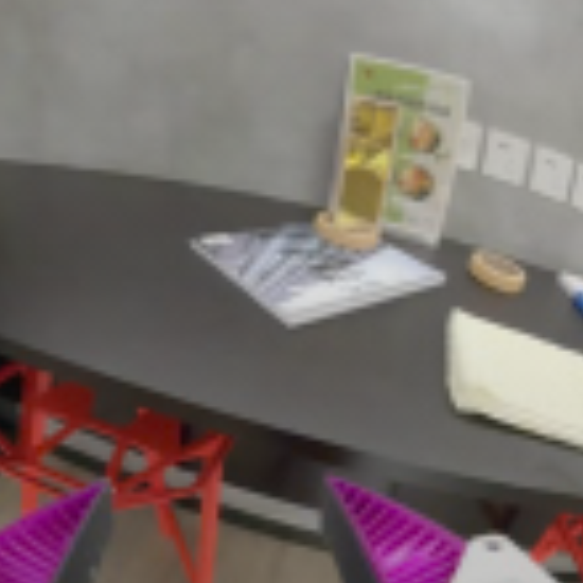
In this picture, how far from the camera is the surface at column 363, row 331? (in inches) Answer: Around 20.3 in.
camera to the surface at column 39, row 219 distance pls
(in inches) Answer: Approximately 26.0 in.
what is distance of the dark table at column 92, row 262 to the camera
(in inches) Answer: That's 21.8 in.
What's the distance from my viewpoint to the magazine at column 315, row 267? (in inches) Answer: It's roughly 24.4 in from the lens.
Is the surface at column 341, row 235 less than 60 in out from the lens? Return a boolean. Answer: True
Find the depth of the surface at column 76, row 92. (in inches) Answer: The camera is 34.9 in from the surface at column 76, row 92.
